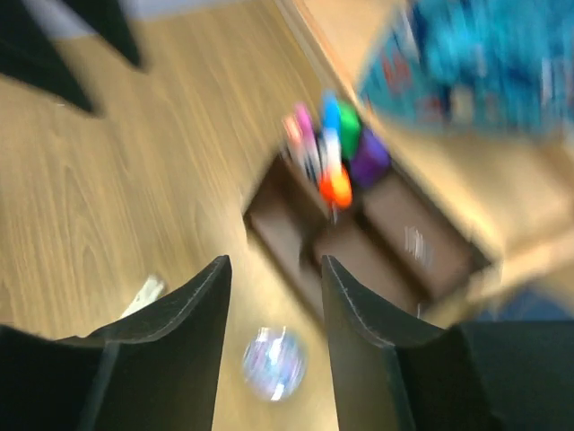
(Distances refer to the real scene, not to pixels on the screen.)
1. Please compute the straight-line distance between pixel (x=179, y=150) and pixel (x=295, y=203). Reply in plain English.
roughly 20.4 centimeters
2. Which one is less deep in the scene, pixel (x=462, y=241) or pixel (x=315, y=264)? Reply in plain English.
The nearer one is pixel (x=462, y=241).
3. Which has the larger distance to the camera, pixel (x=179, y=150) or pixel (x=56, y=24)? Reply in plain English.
I think pixel (x=56, y=24).
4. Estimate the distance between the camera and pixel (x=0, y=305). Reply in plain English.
About 37.8 centimeters.
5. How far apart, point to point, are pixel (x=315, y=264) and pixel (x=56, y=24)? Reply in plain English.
About 55.9 centimeters apart.
